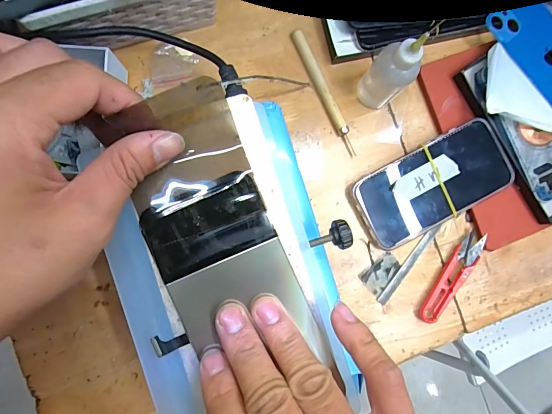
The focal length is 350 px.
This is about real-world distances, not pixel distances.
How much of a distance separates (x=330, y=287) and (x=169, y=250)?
0.416 ft

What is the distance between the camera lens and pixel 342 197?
1.112 ft

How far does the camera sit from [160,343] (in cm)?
18.8

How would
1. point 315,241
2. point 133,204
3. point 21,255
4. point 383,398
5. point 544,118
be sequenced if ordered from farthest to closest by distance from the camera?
point 544,118, point 315,241, point 133,204, point 383,398, point 21,255

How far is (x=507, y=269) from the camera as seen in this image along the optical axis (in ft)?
1.15

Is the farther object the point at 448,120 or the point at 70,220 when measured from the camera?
the point at 448,120

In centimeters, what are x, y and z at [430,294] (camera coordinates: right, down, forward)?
(15.2, 8.6, 34.0)

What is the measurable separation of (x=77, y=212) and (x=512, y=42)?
0.39 m

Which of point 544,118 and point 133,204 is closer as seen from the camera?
point 133,204

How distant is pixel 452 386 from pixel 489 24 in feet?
3.50

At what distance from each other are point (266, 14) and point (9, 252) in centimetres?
30.0

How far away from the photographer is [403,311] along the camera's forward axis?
1.120 feet

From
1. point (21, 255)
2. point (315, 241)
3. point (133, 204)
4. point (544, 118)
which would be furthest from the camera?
point (544, 118)

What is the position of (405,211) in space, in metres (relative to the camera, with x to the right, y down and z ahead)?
(0.124, 0.004, 0.334)

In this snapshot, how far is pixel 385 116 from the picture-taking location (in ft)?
1.13

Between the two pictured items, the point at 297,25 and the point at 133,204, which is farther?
the point at 297,25

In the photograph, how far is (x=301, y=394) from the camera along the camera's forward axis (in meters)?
0.16

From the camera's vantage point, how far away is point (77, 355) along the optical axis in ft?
1.01

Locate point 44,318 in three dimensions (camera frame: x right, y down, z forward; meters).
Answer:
(-0.204, 0.098, 0.306)

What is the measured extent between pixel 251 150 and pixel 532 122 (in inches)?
11.32

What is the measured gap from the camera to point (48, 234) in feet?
0.45

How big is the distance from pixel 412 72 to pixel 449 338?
0.838ft

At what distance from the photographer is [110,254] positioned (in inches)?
7.42
